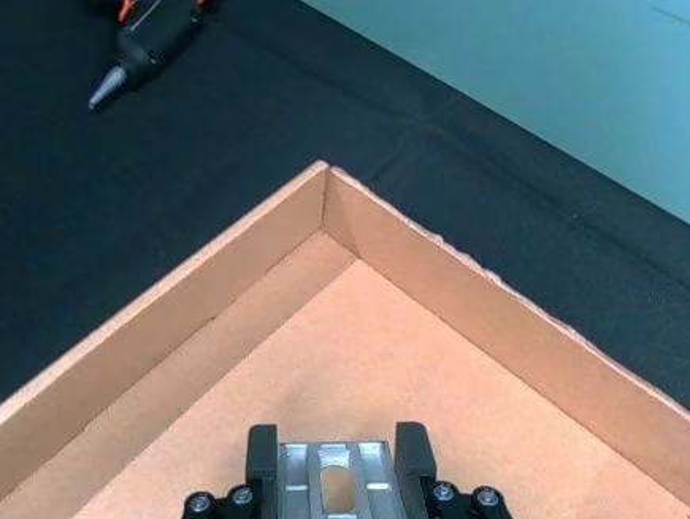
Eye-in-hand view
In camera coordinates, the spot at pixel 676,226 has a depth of 31 cm.
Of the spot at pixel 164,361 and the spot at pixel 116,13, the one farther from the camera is the spot at pixel 116,13.
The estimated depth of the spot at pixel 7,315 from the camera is 24 cm.
